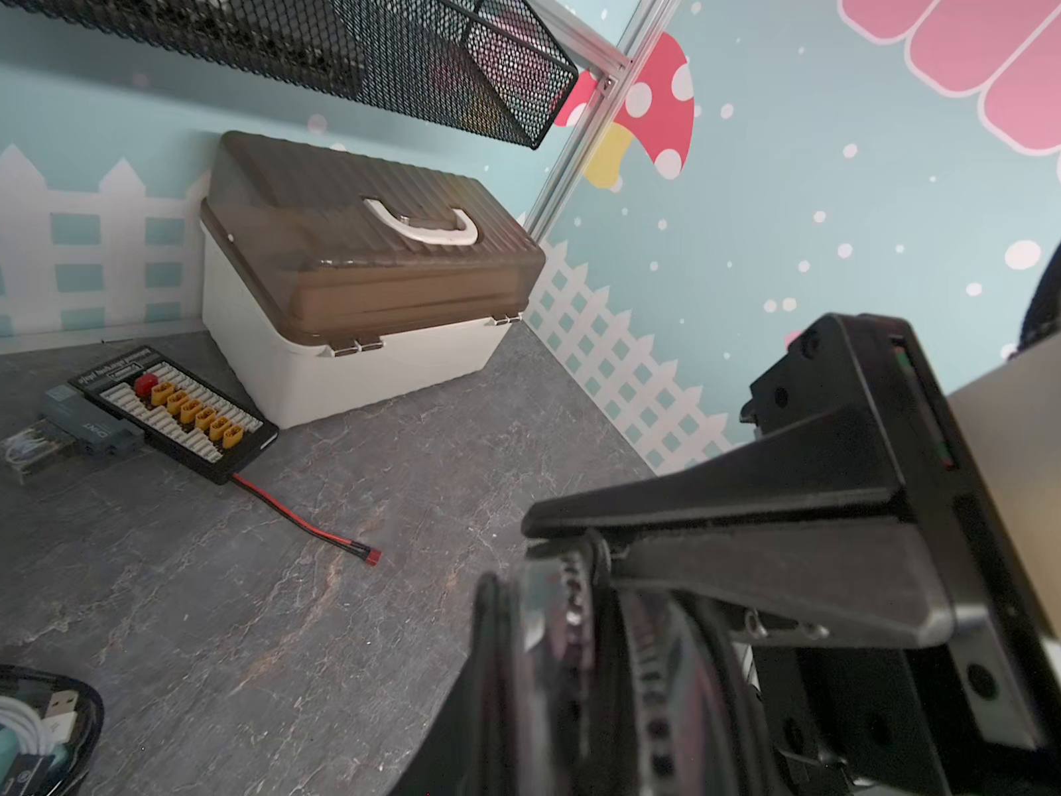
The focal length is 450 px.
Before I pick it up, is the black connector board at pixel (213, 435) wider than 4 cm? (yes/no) Yes.
